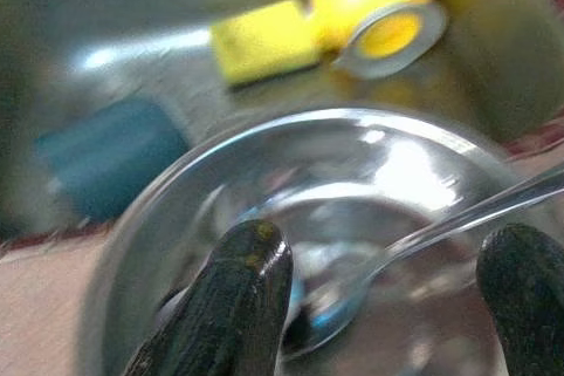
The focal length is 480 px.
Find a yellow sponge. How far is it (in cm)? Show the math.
Pixel: (266, 42)
Edge pixels: (216, 57), (310, 28)
Apparent size = √((310 − 216)² + (57 − 28)²) = 98 px
Physical size ≈ 8.6 cm
Distance = focal length × physical size / apparent size = 480 × 8.6 / 98 = 42.1 cm
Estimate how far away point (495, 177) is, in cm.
15.7
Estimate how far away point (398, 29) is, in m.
0.39
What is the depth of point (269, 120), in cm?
16.9
